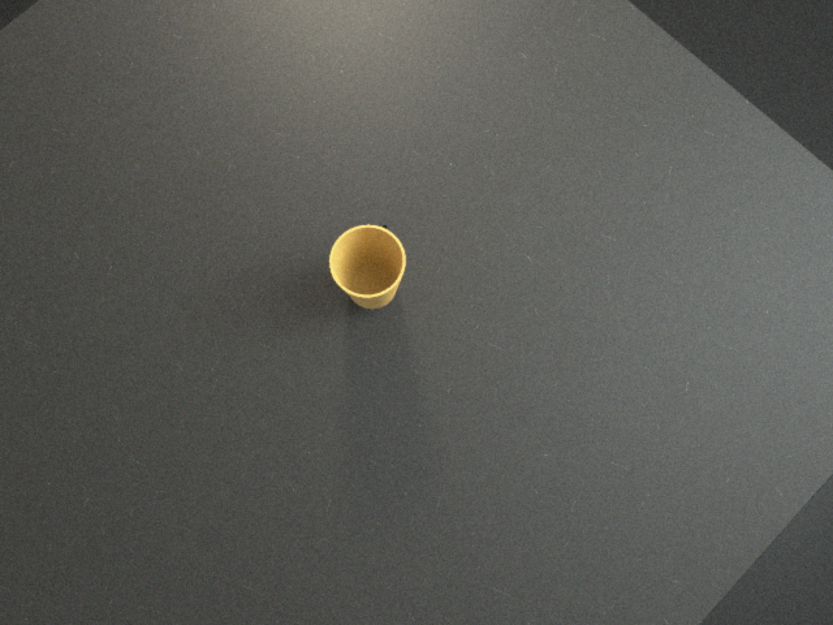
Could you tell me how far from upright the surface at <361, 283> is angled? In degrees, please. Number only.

90

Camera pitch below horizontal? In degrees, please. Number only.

76

